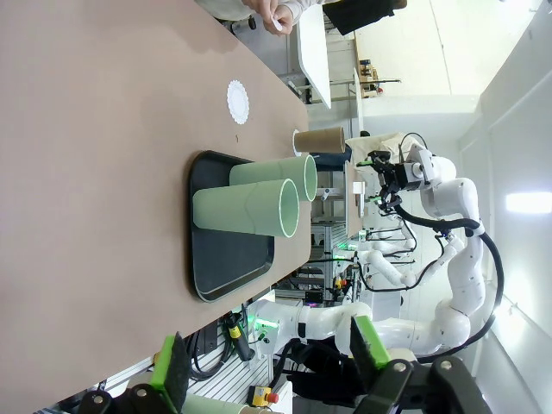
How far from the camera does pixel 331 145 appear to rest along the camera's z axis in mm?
959

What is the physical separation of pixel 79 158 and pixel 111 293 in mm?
166

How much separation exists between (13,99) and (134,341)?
0.33 metres

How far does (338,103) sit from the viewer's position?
332.7 centimetres

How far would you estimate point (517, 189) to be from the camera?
7.512 ft

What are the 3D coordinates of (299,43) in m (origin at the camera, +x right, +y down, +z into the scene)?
(0.117, -0.681, 1.120)

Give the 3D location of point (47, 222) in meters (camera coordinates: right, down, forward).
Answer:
(-0.223, 0.008, 0.259)

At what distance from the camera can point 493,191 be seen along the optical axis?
108.69 inches

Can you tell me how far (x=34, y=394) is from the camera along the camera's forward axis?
21.7cm

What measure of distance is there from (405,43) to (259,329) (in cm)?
366.3

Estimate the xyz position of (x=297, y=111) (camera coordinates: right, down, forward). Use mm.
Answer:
(97, -359, 1055)

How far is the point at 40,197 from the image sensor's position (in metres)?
0.25

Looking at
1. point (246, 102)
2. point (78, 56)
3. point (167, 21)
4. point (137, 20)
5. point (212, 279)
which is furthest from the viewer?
point (246, 102)

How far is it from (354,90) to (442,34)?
4.636ft

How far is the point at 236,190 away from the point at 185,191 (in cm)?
8.7

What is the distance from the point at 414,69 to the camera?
3.13 metres

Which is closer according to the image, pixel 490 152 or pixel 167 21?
pixel 167 21

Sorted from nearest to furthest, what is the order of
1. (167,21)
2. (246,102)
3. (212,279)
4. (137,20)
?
1. (137,20)
2. (167,21)
3. (212,279)
4. (246,102)

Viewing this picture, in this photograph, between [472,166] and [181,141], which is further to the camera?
[472,166]

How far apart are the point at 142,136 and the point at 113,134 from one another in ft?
0.18

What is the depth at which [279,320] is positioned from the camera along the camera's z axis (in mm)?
964

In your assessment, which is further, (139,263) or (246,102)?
(246,102)

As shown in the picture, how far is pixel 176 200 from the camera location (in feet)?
1.52
